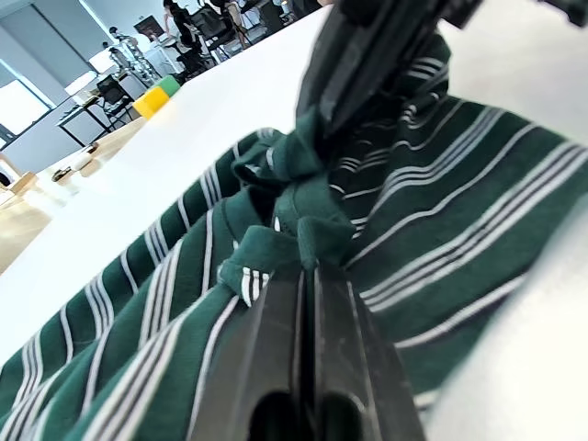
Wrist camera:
**How far is the spot at pixel (22,390) from where the picture was taken? Give it in m. Just the number.**
0.148

**Check which of the spot at pixel (543,268) and the spot at pixel (86,371) is farther from the camera.**
spot at pixel (86,371)

**How far off is the spot at pixel (443,324) from whoever took this picture? Give it in m. Just the number.**
0.093

**Distance of the spot at pixel (356,272) from the lens? Give it in m. Just the number.**
0.102

**In the actual world, the spot at pixel (553,202) is how far from the spot at pixel (86,371)? Give it in m. Just the number.**
0.190

**The spot at pixel (222,220) is it farther from camera than the spot at pixel (553,202)? (Y/N)**
Y

